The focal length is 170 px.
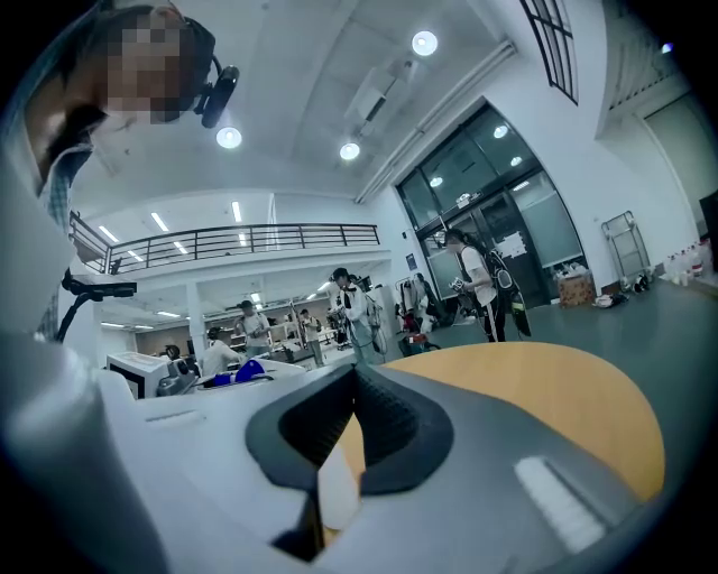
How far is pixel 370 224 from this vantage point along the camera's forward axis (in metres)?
4.391

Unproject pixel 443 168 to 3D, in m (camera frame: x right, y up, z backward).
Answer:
(1.765, 2.428, -2.959)

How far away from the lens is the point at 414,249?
3711 mm

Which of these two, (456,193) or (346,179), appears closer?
(456,193)

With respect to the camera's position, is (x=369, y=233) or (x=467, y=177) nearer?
(x=467, y=177)

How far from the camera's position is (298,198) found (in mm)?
3762

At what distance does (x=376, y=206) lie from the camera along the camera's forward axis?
440.8 centimetres

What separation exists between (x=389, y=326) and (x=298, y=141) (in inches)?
183.49

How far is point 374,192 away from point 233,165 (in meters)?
3.507

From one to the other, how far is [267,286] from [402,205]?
378.9 centimetres

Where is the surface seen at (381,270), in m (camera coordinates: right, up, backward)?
(0.598, 0.354, -4.525)

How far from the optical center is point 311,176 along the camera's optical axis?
12.429 ft

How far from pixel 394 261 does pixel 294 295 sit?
281.9 cm

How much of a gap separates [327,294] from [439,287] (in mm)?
3111

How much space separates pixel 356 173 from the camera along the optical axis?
4.323m

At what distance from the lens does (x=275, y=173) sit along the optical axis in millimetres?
3322

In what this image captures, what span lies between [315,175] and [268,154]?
1.268m

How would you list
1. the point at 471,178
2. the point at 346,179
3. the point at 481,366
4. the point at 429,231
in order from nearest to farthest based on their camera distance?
the point at 481,366
the point at 471,178
the point at 429,231
the point at 346,179

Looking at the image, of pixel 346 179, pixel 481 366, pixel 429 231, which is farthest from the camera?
pixel 346 179

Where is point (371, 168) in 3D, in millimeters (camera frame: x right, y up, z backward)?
(318, 3033, -3960)

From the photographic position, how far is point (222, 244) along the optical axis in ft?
9.555

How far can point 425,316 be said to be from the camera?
3343 millimetres
